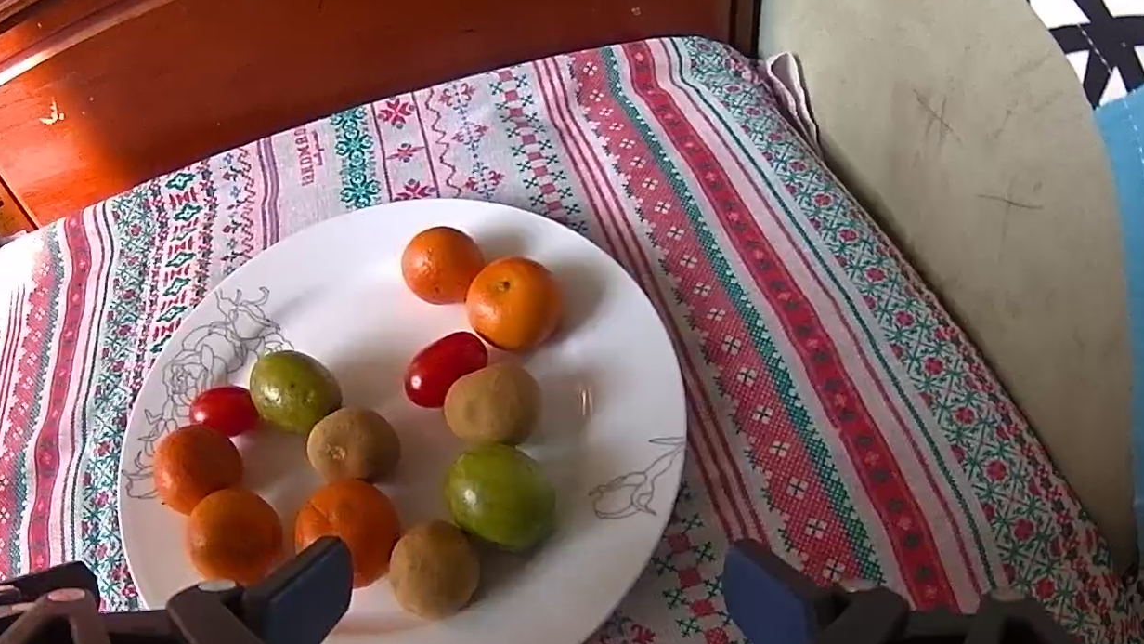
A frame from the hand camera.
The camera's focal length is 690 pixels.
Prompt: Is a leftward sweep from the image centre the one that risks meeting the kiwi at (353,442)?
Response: yes

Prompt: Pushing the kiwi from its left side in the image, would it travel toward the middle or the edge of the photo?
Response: the middle

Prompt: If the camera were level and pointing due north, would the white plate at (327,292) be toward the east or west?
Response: west

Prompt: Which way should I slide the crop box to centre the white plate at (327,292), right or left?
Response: left

